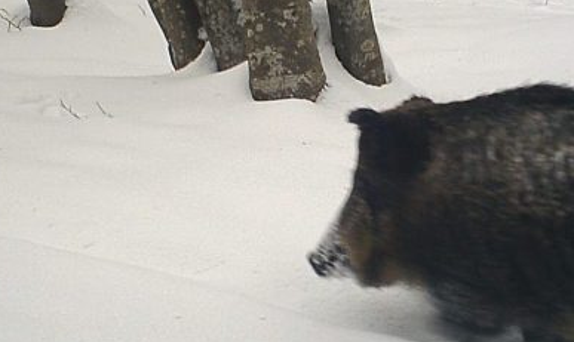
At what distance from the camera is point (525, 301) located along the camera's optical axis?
8.57 feet

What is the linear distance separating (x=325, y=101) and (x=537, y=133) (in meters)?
2.51

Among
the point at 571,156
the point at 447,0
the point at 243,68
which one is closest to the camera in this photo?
the point at 571,156

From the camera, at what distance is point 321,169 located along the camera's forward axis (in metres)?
4.12

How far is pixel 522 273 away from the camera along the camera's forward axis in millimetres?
2611

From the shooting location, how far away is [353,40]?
18.6ft

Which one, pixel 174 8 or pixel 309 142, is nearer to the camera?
pixel 309 142

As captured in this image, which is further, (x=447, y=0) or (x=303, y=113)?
(x=447, y=0)

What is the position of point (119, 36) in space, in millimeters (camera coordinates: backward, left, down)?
(-8755, 1743, -1413)

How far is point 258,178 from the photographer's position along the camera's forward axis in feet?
13.1

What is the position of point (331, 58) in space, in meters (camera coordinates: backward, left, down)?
(-5.74, -0.31, -0.78)

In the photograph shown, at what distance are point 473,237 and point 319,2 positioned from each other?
147 inches

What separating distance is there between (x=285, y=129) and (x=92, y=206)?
140cm

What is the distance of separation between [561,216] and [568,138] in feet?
0.97

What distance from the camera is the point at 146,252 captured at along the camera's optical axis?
3192 mm

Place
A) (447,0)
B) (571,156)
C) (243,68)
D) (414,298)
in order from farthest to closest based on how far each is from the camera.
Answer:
1. (447,0)
2. (243,68)
3. (414,298)
4. (571,156)

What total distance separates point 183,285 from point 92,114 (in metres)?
2.51

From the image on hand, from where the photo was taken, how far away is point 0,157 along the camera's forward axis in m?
4.16

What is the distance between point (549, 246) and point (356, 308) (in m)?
0.73

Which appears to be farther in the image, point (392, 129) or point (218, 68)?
point (218, 68)

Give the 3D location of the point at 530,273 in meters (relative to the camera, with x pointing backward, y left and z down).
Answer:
(-2.59, -0.77, 0.32)

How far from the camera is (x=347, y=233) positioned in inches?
116

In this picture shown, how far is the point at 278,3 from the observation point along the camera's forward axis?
16.6ft
